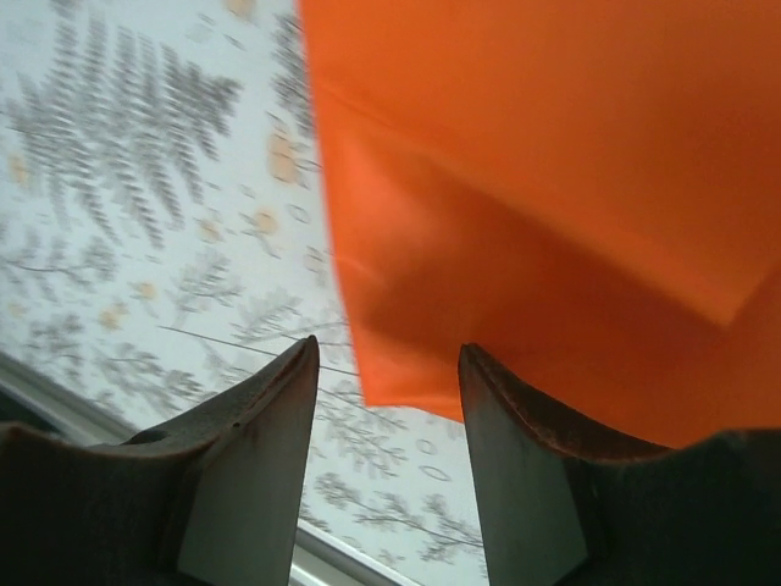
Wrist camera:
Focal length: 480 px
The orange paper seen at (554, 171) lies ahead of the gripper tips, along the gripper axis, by 1.1 inches.
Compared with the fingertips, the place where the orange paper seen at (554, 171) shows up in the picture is higher.
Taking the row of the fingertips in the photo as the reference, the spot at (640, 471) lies below it.
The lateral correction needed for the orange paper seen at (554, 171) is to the right.
